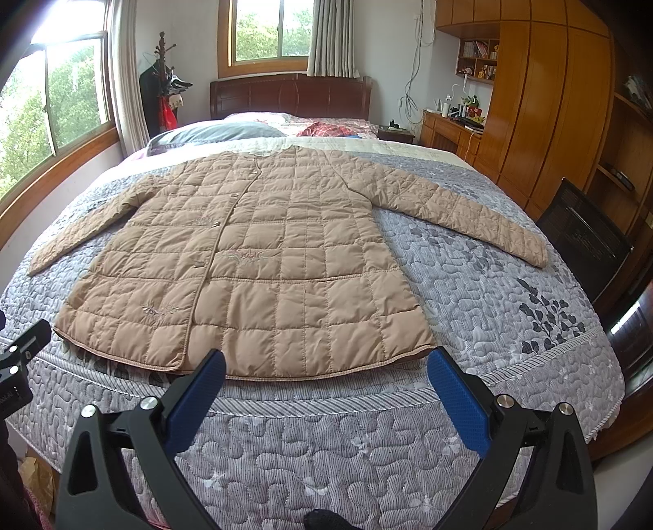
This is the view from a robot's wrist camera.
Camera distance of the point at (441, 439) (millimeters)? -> approximately 182mm
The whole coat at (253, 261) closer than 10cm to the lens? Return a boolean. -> false
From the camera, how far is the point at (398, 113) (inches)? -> approximately 94.5in
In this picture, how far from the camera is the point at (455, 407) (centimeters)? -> approximately 8.0cm
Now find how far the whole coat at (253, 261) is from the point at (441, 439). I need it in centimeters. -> approximately 28.8cm
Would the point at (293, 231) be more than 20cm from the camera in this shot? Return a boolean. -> true
